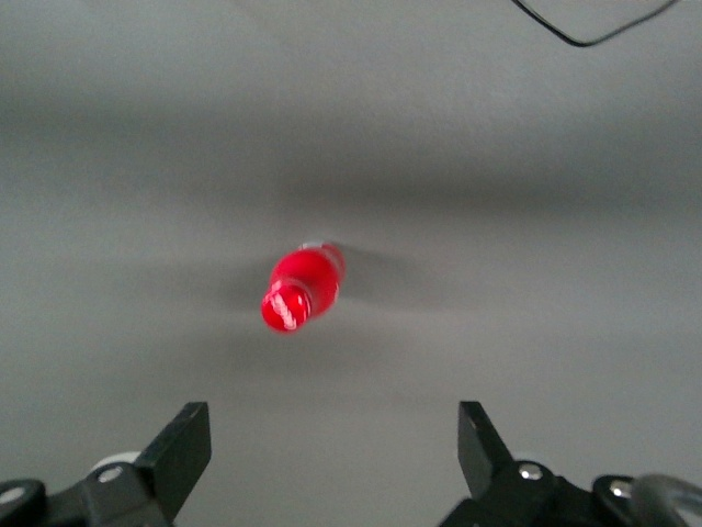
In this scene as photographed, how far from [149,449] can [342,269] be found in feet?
0.967

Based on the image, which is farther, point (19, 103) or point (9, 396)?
point (9, 396)

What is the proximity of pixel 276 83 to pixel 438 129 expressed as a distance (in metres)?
0.159

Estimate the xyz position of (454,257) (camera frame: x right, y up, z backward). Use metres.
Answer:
(0.098, 0.007, -0.419)

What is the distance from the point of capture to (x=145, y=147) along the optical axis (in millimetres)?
408

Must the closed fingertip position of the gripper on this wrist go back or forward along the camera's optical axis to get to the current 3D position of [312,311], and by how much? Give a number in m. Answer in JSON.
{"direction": "forward", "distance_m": 0.120}

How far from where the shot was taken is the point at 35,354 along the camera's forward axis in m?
0.435

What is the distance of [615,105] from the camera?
401mm

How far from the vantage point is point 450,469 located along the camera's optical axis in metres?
0.447

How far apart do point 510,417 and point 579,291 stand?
148 millimetres

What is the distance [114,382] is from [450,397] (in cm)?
35.0

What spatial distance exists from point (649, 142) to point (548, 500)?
0.435 meters

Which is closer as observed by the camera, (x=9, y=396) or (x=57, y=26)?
(x=57, y=26)

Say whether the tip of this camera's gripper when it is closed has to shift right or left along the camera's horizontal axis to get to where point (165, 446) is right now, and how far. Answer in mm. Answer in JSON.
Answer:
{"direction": "left", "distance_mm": 41}

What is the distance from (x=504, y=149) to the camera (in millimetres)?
406

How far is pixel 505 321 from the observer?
427 mm

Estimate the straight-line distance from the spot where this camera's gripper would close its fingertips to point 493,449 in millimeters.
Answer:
66

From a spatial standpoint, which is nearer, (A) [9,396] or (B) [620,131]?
(B) [620,131]

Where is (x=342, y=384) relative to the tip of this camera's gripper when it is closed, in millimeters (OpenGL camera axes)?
(-4, -71, -281)

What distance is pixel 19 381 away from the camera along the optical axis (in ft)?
1.438

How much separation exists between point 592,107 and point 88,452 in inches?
24.58

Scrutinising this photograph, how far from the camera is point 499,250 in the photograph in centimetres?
41.8

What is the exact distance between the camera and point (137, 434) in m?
0.444

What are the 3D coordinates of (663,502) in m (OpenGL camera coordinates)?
(0.062, -0.048, -0.084)

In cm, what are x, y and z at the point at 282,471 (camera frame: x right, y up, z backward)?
(-7.8, -22.1, -44.8)
